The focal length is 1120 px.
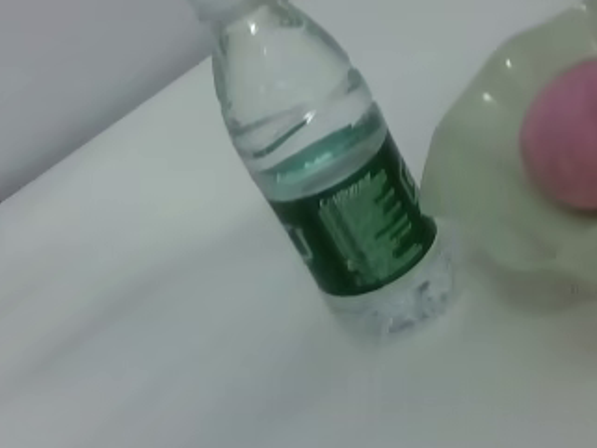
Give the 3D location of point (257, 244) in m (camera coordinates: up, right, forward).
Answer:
(-0.011, -0.022, 0.618)

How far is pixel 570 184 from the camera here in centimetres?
47.2

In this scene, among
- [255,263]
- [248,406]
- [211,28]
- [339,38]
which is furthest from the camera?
[339,38]

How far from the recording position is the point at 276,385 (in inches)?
19.91

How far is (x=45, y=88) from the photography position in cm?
86.1

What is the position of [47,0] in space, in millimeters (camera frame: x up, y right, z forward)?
(165, -185, 841)

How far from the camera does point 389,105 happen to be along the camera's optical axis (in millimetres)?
677

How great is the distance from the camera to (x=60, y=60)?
2.818 ft

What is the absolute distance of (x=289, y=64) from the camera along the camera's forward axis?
1.416 ft

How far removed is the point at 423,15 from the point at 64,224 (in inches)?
11.08

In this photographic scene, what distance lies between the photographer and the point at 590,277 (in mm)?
424

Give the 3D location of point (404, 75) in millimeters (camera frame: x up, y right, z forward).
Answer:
(93, 66, 701)

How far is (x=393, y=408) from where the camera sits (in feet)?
1.50

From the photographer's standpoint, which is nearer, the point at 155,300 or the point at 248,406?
the point at 248,406

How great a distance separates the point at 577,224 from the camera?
486 millimetres

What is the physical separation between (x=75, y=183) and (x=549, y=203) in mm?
424

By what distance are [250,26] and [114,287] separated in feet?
0.88

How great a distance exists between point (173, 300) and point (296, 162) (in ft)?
0.64

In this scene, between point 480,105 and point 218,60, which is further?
point 480,105

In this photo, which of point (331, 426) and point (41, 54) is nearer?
point (331, 426)

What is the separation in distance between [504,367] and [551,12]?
0.30 metres

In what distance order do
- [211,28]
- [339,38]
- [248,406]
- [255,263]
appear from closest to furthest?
[211,28]
[248,406]
[255,263]
[339,38]

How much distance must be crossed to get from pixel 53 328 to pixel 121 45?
0.30 m
